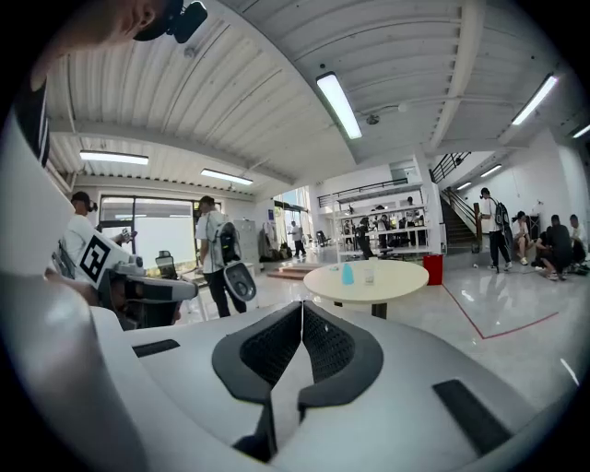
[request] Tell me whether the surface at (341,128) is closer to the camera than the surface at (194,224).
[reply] Yep.
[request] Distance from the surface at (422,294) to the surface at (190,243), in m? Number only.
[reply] 5.59
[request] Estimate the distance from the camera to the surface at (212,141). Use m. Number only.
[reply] 1.89
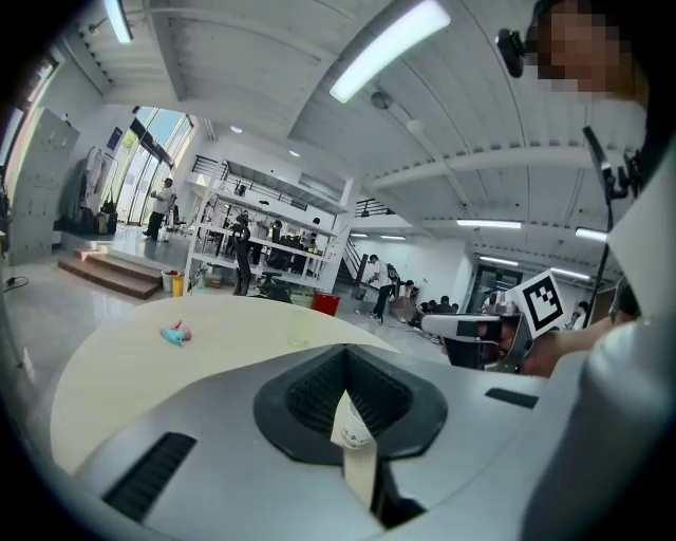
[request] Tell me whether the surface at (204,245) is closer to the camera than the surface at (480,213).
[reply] Yep.
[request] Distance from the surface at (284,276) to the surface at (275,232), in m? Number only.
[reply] 1.05
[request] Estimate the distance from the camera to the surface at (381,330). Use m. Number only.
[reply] 3.01
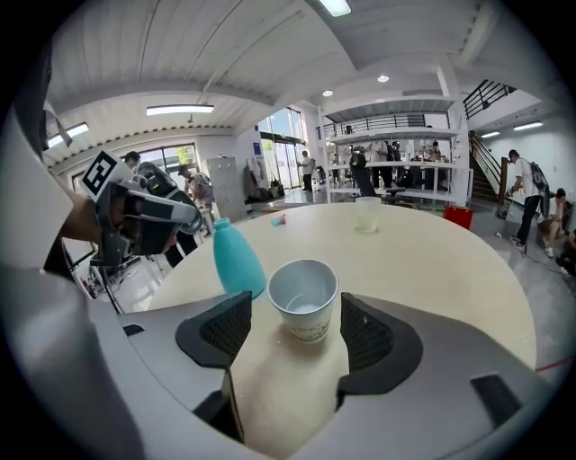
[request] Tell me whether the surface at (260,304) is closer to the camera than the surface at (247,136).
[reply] Yep.
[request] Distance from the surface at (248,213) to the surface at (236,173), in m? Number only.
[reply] 1.36
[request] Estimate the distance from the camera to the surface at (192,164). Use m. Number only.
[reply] 3.23
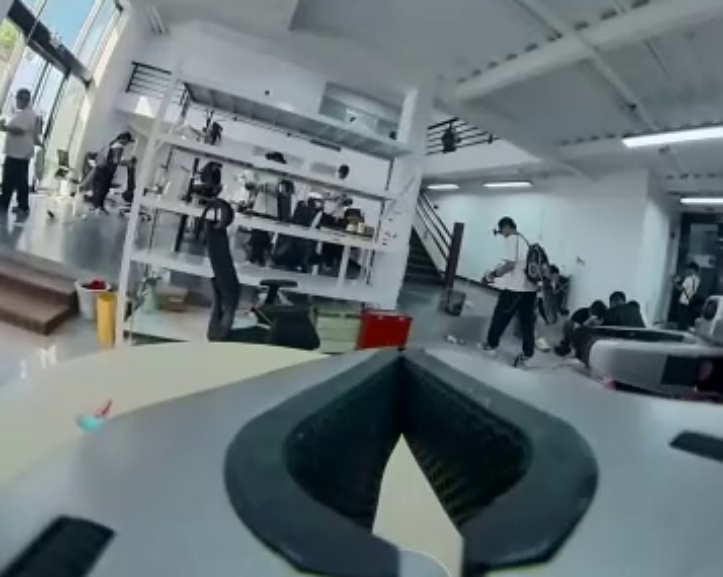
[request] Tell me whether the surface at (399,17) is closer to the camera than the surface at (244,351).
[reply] Nope.
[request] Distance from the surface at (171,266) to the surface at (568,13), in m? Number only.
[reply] 3.20
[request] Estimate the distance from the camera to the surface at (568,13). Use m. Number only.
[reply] 1.22
